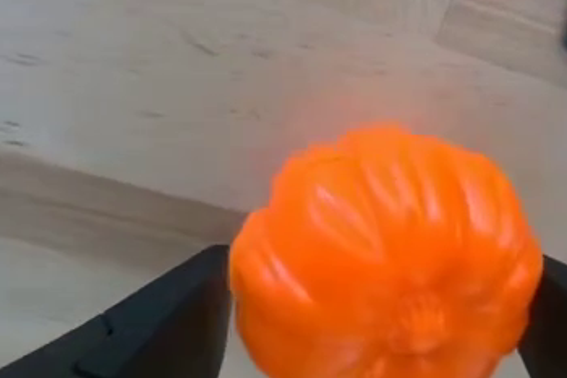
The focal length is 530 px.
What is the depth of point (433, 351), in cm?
8.4
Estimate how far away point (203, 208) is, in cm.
11.1
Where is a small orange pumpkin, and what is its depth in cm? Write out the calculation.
Position in the image: (383, 274)
Opposite edges: (245, 344), (520, 206)
Size in pixels = √((520 − 245)² + (344 − 206)²) = 308 px
Actual size ≈ 4.9 cm
Distance = focal length × actual size ÷ size in pixels = 530 × 4.9 ÷ 308 = 8.4 cm
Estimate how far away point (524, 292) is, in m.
0.084
